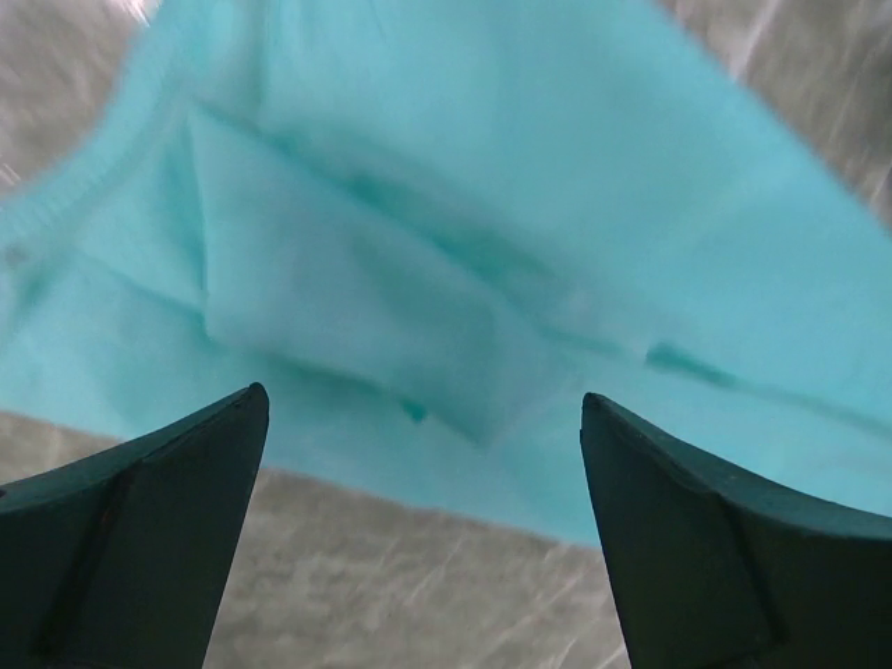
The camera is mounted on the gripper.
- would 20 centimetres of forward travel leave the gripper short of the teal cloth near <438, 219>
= no
